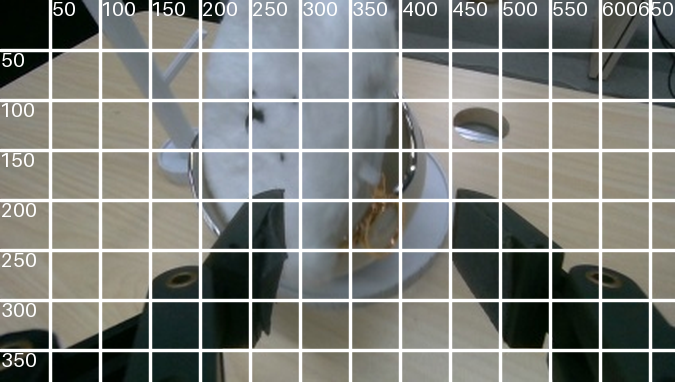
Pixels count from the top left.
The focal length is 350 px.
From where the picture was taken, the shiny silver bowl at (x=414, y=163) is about 17.2cm away.
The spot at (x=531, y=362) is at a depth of 19.2cm.
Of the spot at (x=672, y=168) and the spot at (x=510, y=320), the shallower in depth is the spot at (x=510, y=320).
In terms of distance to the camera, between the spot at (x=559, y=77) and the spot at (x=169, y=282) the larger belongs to the spot at (x=559, y=77).
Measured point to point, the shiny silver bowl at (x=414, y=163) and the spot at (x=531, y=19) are 189.5cm apart.
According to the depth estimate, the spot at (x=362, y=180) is 13.1cm from the camera.
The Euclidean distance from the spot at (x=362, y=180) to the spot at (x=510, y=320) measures 7.1cm.
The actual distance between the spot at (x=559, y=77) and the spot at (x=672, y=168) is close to 131.1cm.
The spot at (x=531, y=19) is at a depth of 164.0cm.
